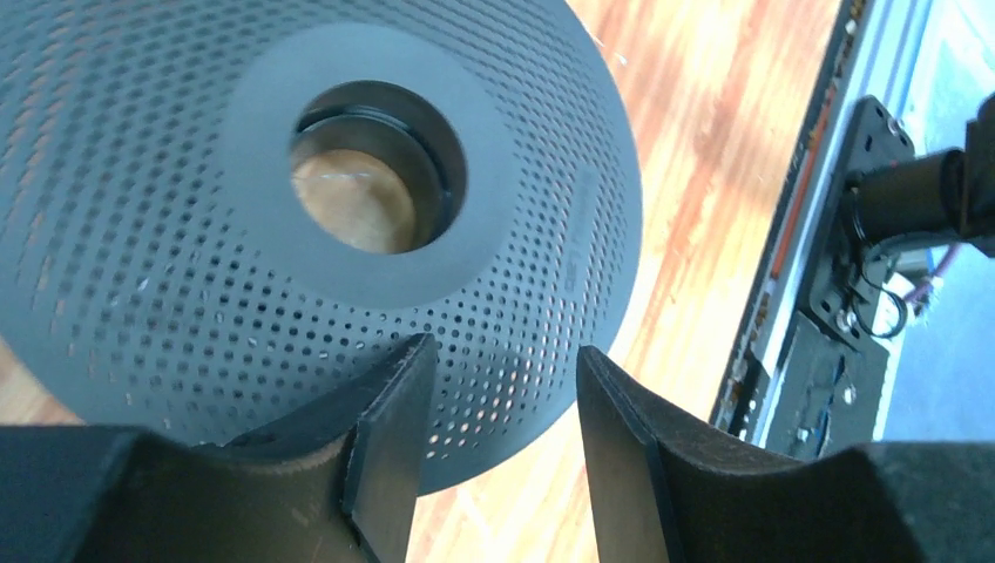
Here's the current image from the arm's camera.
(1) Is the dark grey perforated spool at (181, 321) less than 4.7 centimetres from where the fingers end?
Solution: Nope
